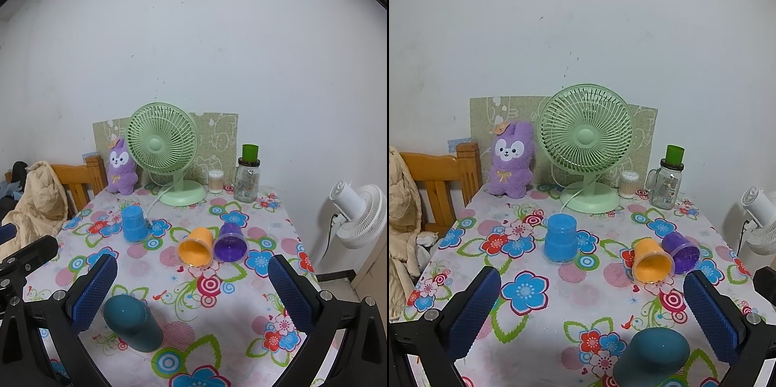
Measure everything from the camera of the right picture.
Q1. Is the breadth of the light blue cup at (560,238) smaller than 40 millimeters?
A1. no

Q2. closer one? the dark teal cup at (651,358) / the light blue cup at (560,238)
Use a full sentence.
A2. From the camera's viewpoint, the closer of the dark teal cup at (651,358) and the light blue cup at (560,238) is the dark teal cup.

